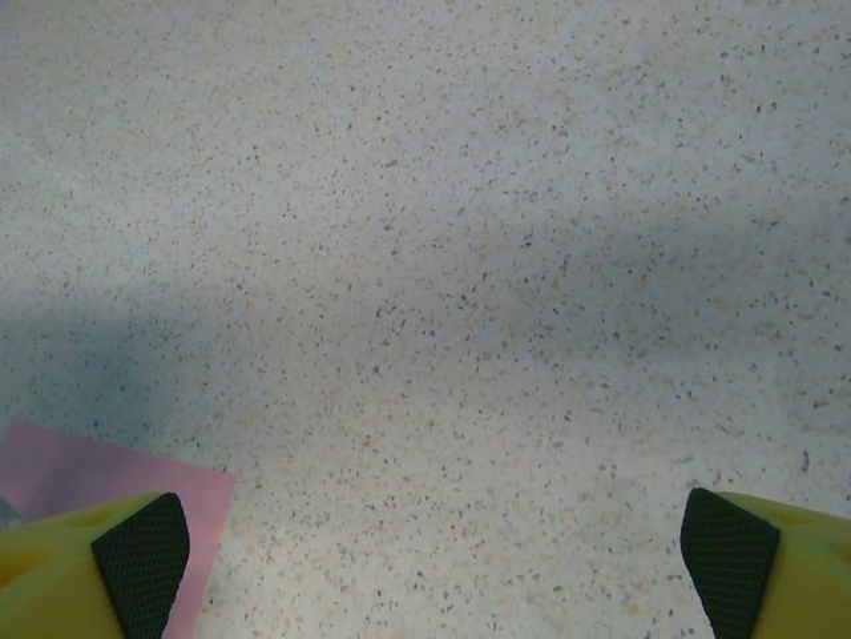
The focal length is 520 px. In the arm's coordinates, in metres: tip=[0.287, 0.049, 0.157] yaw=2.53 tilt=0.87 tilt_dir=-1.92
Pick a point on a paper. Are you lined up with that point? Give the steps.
Paper: pixel (73, 479)
Where the gripper would land if lowered vertically: (536, 524)
Gap right in the image: about -0.274 m
Gap up in the image: about 0.027 m
Image right, in the arm's axes = (cos(yaw), sin(yaw)) = (cos(2.53), sin(2.53)) = (-0.819, 0.574)
Image up, in the arm's axes = (-sin(yaw), cos(yaw)) = (-0.574, -0.819)
Move = gap right * image right + gap up * image up = -0.274 * (-0.819, 0.574) + 0.027 * (-0.574, -0.819) = (0.209, -0.179) m
Target = tip + move = (0.287, 0.049) + (0.209, -0.179) = (0.496, -0.130) m
Distance to move = sqrt(0.209^2 + (-0.179)^2) = 0.275 m
Lined up (within 0.02 m)? 0.275 >= 0.02, so no
